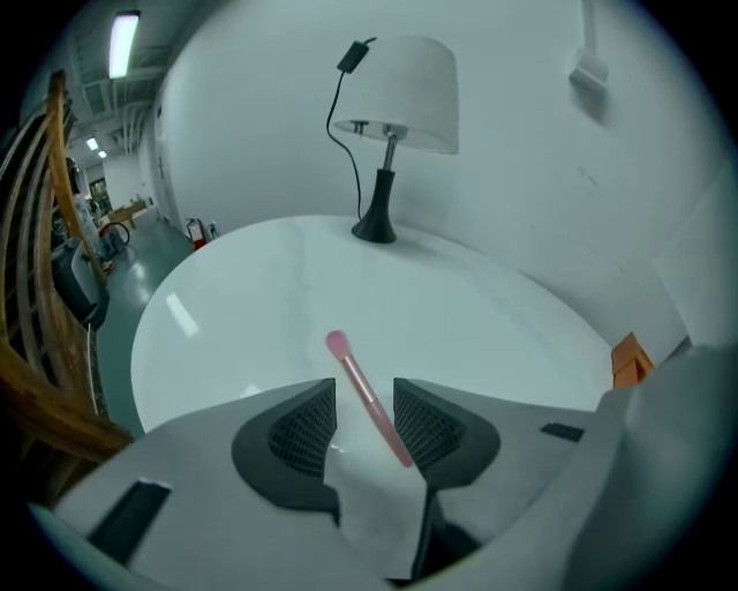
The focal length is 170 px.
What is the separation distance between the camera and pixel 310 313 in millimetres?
184

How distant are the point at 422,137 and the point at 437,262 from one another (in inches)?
8.45

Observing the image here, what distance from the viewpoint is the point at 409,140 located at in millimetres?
204

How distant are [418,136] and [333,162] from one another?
374 millimetres

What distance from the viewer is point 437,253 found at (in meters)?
0.35

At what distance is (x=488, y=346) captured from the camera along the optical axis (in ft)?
0.61

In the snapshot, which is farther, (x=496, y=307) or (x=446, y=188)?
(x=446, y=188)

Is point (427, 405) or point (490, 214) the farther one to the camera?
point (490, 214)

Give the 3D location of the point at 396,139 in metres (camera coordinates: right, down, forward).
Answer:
(0.040, -0.236, 0.210)

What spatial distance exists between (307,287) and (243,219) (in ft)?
3.21

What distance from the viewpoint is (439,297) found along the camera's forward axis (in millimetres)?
242

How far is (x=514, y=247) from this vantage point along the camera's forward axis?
14.17 inches

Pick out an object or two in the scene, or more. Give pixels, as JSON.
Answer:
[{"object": "pink makeup brush", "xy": [366, 398]}, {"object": "lamp", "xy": [399, 94]}, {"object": "wooden stair rail", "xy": [47, 289]}]

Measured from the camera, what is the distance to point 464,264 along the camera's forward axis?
33.7cm

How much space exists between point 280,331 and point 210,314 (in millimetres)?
93

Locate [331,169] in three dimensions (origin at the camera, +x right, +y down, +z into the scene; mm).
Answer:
(-120, -395, 472)

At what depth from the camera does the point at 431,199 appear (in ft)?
1.31
